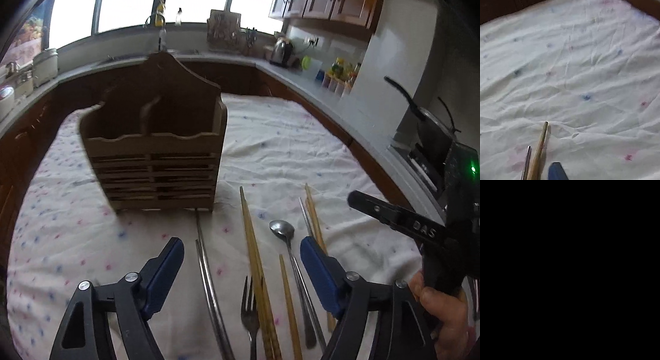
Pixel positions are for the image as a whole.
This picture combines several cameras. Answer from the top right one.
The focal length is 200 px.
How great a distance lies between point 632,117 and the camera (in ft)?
0.70

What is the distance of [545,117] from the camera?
0.24 m

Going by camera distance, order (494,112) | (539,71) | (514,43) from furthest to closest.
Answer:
(514,43) > (539,71) > (494,112)

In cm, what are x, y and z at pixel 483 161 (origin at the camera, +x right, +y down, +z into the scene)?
(-9.6, 8.3, 20.3)

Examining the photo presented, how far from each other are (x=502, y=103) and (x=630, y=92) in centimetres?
17.4

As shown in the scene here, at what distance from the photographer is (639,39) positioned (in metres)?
0.31

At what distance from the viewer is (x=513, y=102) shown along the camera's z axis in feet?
0.87

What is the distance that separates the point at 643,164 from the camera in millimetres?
172

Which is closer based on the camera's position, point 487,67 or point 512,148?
point 512,148

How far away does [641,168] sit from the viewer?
17.0cm

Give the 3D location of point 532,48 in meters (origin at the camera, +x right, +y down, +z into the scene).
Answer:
(-0.066, -0.076, 0.359)

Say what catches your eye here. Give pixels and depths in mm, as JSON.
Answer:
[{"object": "white cloth", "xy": [584, 86], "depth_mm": 261}]

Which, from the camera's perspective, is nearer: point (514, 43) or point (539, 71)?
point (539, 71)

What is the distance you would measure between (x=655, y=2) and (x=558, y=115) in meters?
0.36

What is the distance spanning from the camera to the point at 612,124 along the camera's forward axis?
0.21 meters

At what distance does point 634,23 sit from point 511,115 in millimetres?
278

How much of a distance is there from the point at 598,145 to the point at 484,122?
6.11 inches

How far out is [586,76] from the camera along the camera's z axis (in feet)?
0.90
